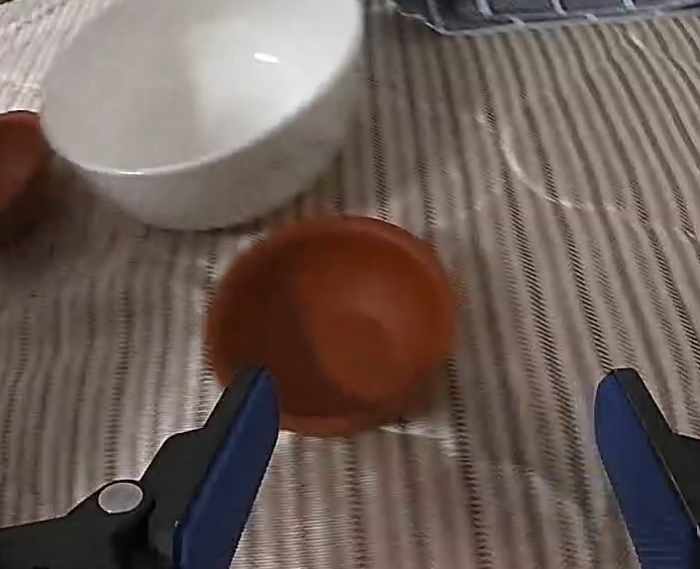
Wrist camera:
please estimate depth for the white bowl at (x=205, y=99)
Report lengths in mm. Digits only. 247
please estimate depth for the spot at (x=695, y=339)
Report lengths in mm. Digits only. 178
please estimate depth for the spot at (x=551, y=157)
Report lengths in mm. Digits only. 226
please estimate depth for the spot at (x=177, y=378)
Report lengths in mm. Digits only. 201
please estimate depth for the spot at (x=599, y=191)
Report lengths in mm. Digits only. 214
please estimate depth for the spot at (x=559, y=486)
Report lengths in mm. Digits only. 164
